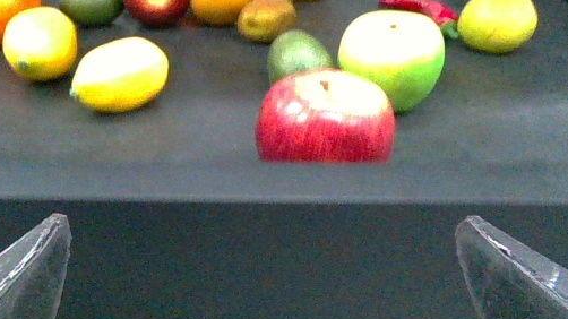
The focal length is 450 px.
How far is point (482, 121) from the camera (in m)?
0.362
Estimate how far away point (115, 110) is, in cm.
38.0
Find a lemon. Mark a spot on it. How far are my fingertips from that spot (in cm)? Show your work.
Where the fingertips would meet: at (258, 232), depth ≈ 10.0 cm
Lemon: at (121, 75), depth ≈ 36.8 cm
Forward = object depth - fingertip depth = 36.8 - 10.0 = 26.8 cm
Right of the fingertips ≈ -9.1 cm
Down from the fingertips ≈ -6.8 cm
Total distance = √(forward² + right² + down²) = √(26.8² + (-9.1)² + (-6.8)²) = 29.1 cm
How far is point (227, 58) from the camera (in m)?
0.485
